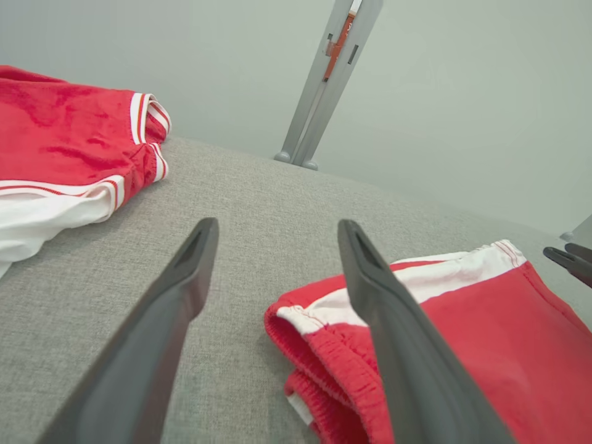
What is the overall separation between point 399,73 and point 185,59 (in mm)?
430

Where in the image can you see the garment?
(522, 345)

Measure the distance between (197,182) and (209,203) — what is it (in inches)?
1.37

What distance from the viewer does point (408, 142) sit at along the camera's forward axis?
0.730 m

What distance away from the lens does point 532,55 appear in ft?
2.076

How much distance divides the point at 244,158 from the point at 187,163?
8.4 cm

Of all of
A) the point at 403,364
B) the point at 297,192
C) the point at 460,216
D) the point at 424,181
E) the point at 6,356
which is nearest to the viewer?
the point at 403,364

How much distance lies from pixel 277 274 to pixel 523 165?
86.2 cm

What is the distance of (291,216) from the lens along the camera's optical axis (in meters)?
0.299

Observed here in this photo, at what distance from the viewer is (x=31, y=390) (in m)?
0.128

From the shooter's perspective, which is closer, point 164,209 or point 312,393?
point 312,393

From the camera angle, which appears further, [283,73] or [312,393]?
[283,73]

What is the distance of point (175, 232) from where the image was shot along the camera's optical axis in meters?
0.227

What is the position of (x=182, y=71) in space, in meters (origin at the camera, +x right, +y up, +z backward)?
(-0.224, 0.301, -0.565)

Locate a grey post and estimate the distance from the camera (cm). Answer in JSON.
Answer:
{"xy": [329, 86], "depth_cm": 62.4}

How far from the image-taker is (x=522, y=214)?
3.091 feet

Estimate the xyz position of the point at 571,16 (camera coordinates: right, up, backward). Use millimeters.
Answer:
(546, 406, -593)

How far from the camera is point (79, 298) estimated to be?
0.165 m

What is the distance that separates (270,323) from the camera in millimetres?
171
